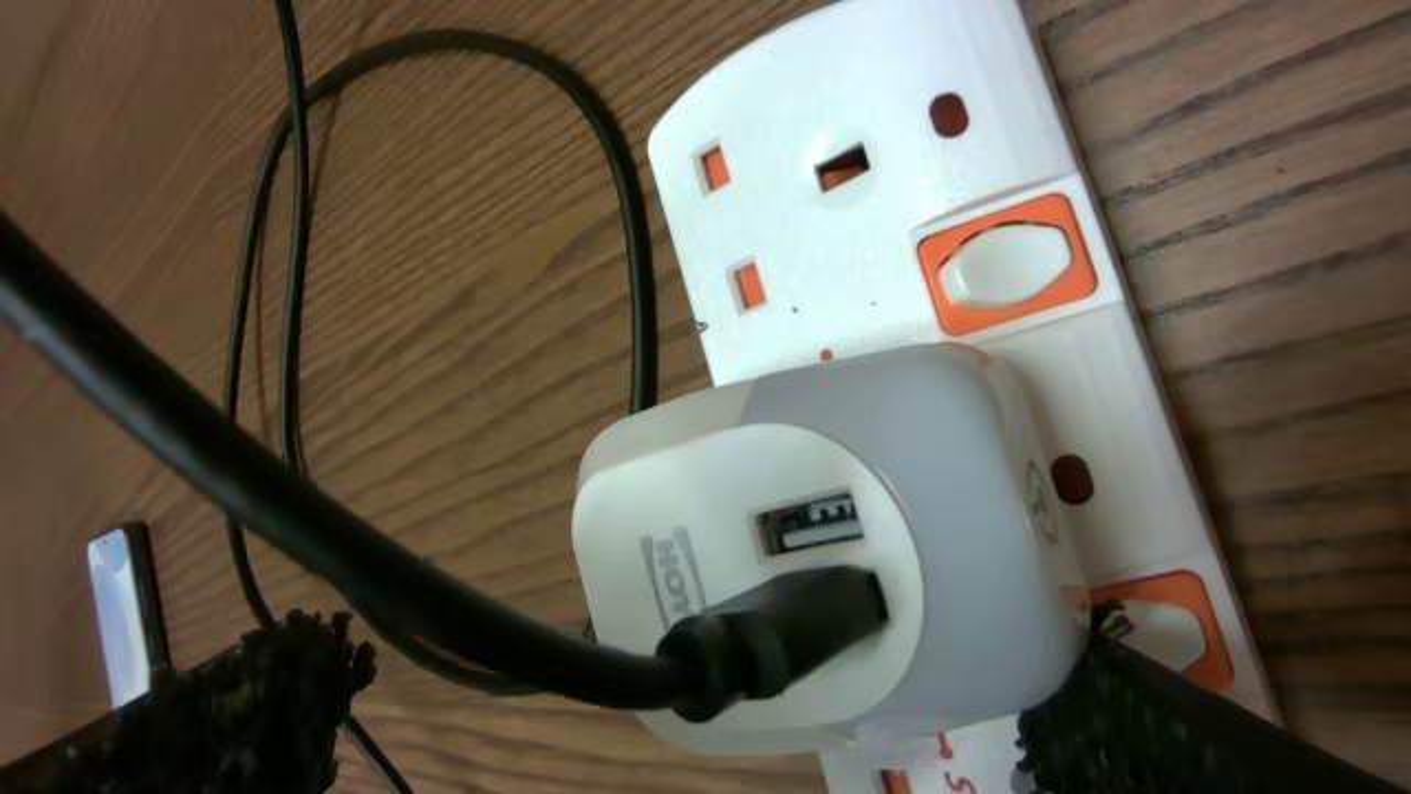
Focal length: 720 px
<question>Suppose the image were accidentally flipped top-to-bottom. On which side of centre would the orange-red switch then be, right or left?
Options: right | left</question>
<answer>right</answer>
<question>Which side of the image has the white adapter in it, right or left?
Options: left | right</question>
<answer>right</answer>
